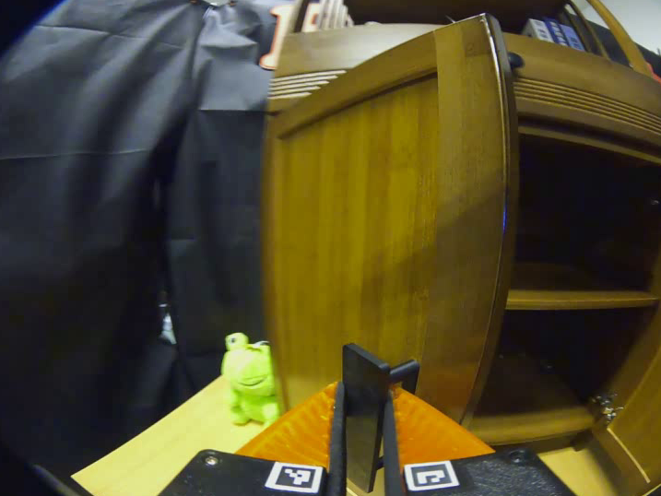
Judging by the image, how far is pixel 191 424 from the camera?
464 mm

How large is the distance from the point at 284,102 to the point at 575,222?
595 millimetres

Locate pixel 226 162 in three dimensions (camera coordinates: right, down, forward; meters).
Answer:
(-0.258, -0.234, 0.664)

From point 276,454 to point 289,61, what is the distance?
0.402 metres

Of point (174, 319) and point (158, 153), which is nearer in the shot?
point (158, 153)

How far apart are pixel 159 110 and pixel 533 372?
1.074 meters

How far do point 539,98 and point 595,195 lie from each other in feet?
1.144

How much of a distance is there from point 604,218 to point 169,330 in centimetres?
105.7

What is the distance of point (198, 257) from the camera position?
2.197 ft

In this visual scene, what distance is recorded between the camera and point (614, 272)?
1.121 ft

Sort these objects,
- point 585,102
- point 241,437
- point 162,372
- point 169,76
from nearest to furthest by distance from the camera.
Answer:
point 585,102 < point 241,437 < point 169,76 < point 162,372

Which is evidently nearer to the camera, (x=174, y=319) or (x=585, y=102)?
(x=585, y=102)

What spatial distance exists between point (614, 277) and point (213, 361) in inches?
38.36

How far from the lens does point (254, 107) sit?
2.172 ft

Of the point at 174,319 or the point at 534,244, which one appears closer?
the point at 534,244

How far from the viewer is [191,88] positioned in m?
0.599

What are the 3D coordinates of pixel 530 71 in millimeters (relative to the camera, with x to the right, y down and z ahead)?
(213, -226, 213)

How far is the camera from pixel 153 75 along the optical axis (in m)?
0.501

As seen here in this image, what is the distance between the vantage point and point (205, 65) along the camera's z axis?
620 mm

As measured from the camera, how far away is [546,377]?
44.9 cm

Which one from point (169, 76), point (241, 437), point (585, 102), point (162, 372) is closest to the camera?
point (585, 102)

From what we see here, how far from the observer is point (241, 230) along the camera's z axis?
704 mm

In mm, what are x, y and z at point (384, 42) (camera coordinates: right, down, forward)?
(53, -266, 255)
